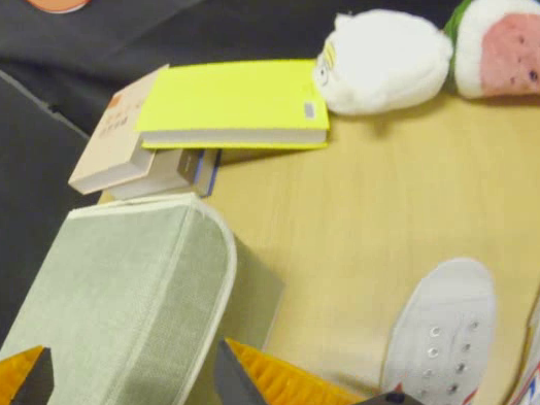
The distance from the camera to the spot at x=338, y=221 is 36.5 centimetres.
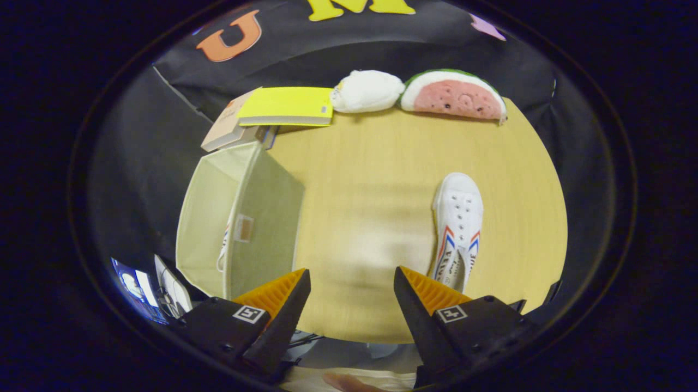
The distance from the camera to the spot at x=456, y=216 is 23.8 centimetres.
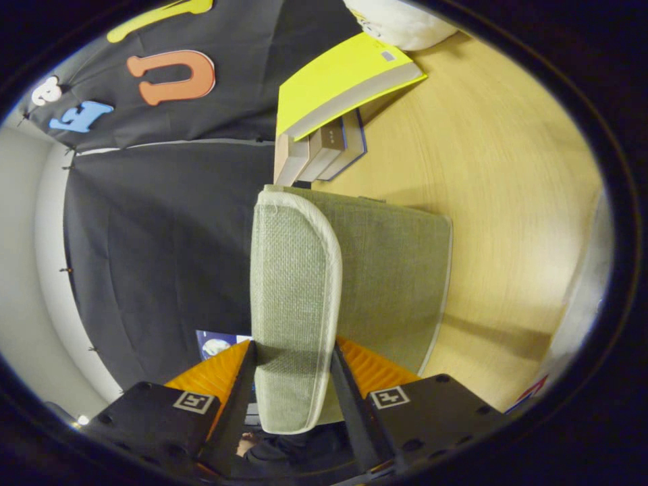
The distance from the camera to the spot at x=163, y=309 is 80.1 centimetres.
